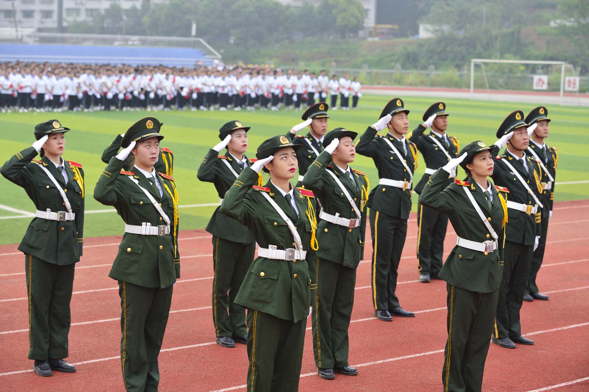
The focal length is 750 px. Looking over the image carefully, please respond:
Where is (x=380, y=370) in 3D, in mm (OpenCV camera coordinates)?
(760, 1543, 6609)

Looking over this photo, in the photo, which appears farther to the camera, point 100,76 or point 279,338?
point 100,76

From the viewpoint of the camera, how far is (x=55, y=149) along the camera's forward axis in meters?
6.37

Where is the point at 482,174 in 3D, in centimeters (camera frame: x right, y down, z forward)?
(148, -17, 589)

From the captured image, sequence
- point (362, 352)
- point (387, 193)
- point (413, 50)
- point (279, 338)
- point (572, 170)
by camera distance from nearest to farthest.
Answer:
point (279, 338), point (362, 352), point (387, 193), point (572, 170), point (413, 50)

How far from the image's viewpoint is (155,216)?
5637 millimetres

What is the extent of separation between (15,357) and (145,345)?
5.65 ft

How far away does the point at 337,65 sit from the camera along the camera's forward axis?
74625 millimetres

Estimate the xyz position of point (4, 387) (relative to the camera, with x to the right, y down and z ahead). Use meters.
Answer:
(-2.34, 1.55, 6.02)

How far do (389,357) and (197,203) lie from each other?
7.72 m

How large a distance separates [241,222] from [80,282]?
15.3 ft

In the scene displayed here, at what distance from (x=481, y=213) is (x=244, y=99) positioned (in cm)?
3041

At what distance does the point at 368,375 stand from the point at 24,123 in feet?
72.6

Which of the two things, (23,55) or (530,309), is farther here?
(23,55)

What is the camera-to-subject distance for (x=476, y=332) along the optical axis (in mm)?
5770

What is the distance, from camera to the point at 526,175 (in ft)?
24.6

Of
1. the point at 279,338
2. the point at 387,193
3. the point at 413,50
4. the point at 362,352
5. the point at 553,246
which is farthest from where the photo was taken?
the point at 413,50

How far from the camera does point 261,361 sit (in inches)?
197

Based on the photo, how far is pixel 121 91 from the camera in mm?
32250

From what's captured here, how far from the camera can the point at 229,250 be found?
7242 mm

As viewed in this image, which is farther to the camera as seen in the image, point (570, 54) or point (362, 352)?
point (570, 54)

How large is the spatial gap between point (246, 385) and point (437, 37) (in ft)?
233

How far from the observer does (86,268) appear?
9.75 m
